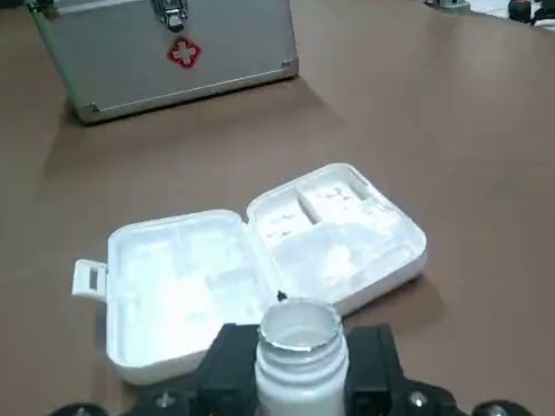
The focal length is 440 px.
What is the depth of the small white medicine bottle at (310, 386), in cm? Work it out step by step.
Actual span ≈ 2.4 cm
Edge pixels: (257, 386), (344, 386)
Apparent span = 344 − 257 = 87 px
Distance from the camera = focal length × actual span ÷ apparent span = 440 × 2.4 ÷ 87 = 12.1 cm
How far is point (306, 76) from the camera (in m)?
0.53
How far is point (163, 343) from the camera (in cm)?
18.9
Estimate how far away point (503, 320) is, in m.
0.20
